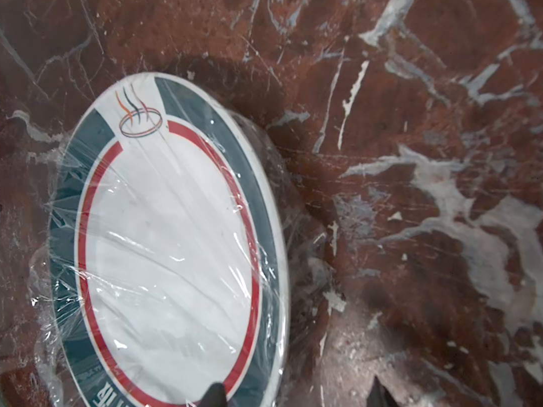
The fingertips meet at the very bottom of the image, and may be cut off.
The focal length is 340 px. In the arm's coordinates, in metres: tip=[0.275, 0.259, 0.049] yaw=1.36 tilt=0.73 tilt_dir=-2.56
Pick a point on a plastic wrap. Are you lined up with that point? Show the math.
Plastic wrap: pixel (180, 267)
Where the gripper would land if it went straight down: (353, 349)
Error right in the image ≈ -0.090 m
Error up in the image ≈ 0.023 m
Image right, in the arm's axes = (cos(yaw), sin(yaw)) = (cos(1.36), sin(1.36)) = (0.209, 0.978)
Image up, in the arm's axes = (-sin(yaw), cos(yaw)) = (-0.978, 0.209)
Move = error right * image right + error up * image up = -0.090 * (0.209, 0.978) + 0.023 * (-0.978, 0.209) = (-0.041, -0.083) m
New position = tip + move = (0.275, 0.259) + (-0.041, -0.083) = (0.234, 0.176) m
Distance to move = sqrt((-0.041)^2 + (-0.083)^2) = 0.093 m
Lined up (within 0.02 m)? 0.093 >= 0.02, so no
